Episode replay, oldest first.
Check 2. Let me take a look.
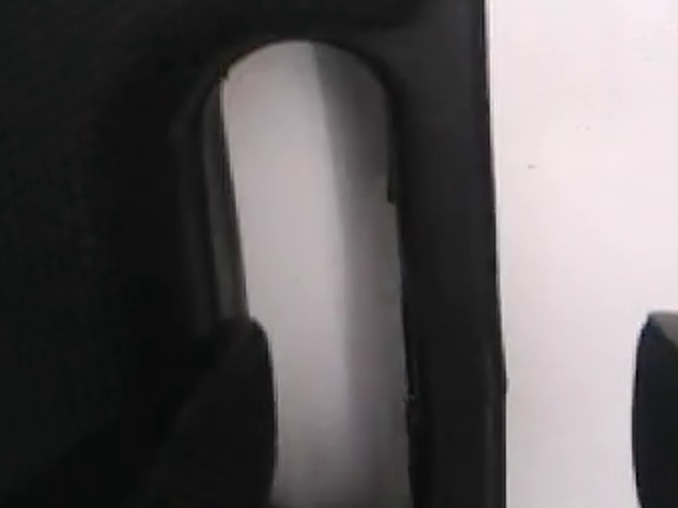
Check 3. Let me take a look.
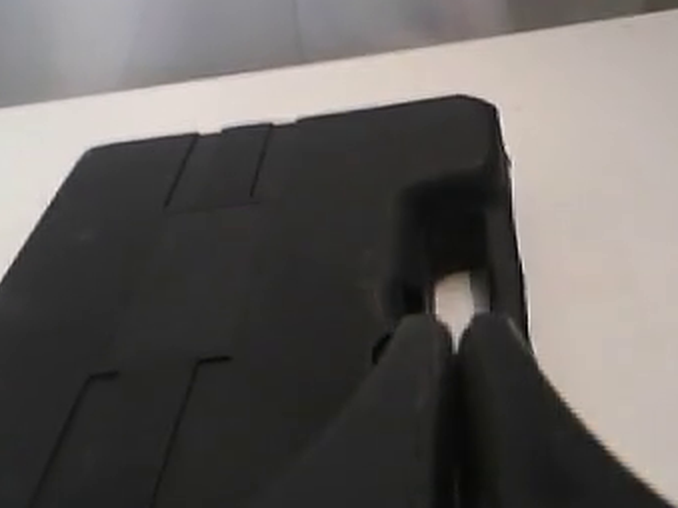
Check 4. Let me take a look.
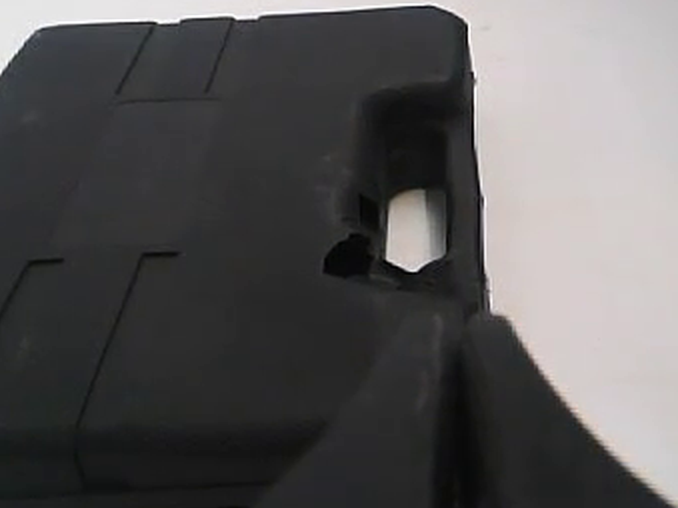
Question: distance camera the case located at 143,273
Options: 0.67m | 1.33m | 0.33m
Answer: 0.33m

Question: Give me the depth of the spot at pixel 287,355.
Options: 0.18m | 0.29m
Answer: 0.29m

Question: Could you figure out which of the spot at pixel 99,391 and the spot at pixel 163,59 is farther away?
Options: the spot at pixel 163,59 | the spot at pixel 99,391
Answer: the spot at pixel 163,59

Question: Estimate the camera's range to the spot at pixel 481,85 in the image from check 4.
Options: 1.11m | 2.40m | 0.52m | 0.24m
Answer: 0.52m

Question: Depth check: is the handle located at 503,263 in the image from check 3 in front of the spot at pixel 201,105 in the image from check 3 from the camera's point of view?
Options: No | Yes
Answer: Yes

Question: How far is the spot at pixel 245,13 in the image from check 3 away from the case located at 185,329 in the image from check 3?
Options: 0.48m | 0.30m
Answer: 0.48m

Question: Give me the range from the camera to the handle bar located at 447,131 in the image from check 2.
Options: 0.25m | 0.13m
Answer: 0.13m

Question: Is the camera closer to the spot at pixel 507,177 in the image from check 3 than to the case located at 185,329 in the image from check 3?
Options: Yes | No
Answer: No

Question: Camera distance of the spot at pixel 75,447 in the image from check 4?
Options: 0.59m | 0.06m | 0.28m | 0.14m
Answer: 0.28m

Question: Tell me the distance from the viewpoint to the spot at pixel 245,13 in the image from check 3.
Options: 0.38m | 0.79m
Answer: 0.79m

